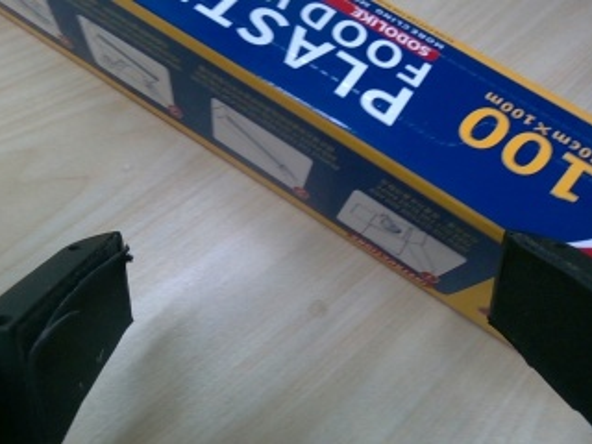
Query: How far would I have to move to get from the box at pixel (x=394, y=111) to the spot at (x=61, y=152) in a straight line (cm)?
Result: Somewhere around 11.5 centimetres.
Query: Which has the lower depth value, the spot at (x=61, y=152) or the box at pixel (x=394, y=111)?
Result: Pretty sure it's the box at pixel (x=394, y=111).
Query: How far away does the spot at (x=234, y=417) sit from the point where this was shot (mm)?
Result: Maybe 118 millimetres.
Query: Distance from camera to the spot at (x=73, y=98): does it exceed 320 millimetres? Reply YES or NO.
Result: NO
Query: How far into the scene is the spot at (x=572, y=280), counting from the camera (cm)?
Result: Roughly 7.2 centimetres.
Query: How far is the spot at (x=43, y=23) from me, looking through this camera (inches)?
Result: About 5.7 inches from the camera.
